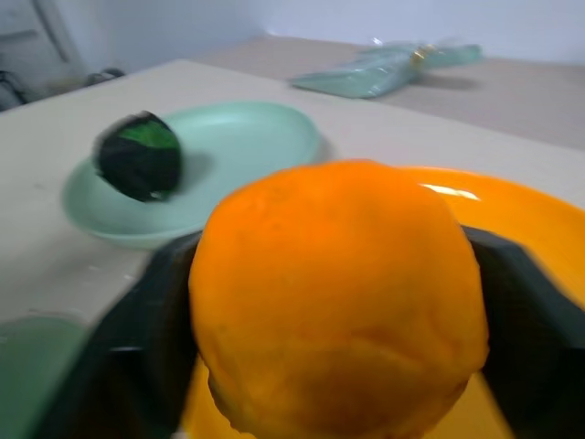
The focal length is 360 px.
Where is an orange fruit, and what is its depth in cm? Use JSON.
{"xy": [340, 326], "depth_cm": 5.7}
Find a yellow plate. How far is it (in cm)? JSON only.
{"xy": [535, 219], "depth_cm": 18.2}
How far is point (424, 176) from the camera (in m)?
0.219
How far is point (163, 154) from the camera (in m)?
0.256
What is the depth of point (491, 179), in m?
0.203
